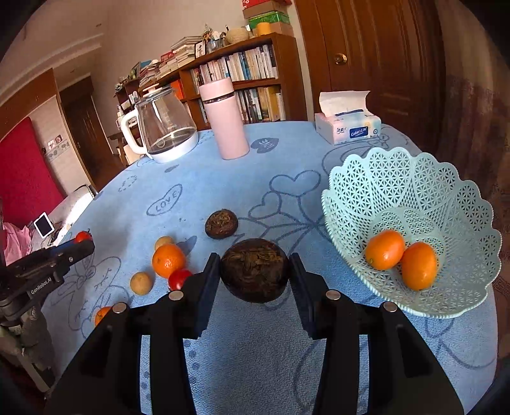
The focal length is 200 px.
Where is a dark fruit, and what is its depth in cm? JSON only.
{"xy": [254, 267], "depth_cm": 10.7}
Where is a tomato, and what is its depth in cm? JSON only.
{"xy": [176, 281], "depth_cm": 17.0}
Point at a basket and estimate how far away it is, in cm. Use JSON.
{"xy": [418, 196], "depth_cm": 19.0}
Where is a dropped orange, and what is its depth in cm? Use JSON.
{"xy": [385, 250], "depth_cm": 13.7}
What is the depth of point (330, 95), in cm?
32.6
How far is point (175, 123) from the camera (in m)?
0.439
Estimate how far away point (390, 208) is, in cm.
20.3
